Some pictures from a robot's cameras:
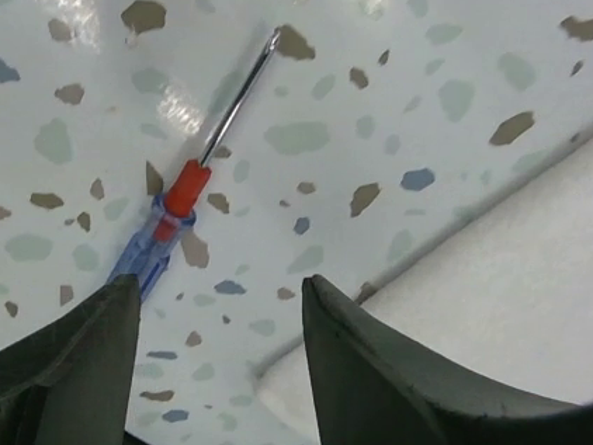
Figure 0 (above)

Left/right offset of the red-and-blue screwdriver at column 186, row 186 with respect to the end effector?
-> Left 14 mm
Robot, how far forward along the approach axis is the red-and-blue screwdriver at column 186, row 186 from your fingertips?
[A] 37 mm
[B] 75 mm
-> [B]
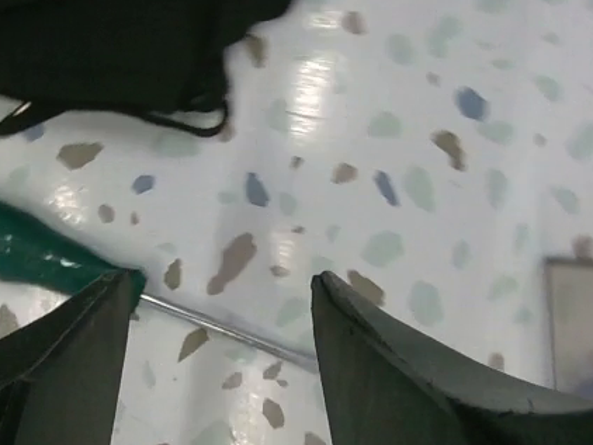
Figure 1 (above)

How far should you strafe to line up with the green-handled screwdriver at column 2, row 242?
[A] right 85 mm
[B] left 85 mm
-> [B]
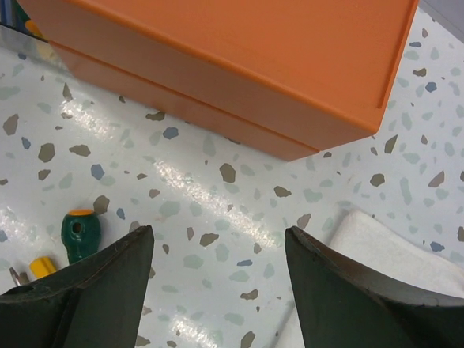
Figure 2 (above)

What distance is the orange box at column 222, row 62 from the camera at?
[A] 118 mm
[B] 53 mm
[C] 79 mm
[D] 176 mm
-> [D]
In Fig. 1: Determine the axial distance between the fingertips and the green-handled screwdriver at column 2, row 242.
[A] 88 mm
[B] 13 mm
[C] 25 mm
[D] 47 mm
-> [D]
